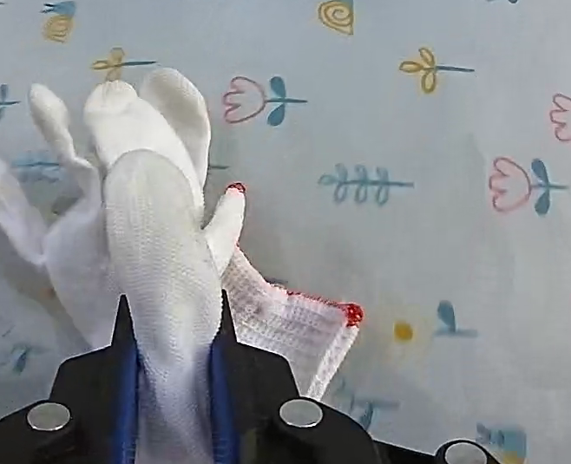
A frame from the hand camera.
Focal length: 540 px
From where the camera sits, does point (249, 33) lie nearer than point (272, 366)?
1. No
2. Yes
1
What's the z-distance of point (531, 186) from the camera?
1. 2.9 centimeters
2. 30.1 centimeters
3. 6.3 centimeters
4. 13.8 centimeters
4
Which has more distance from the camera: point (182, 293) or point (541, 30)?
1. point (541, 30)
2. point (182, 293)
1
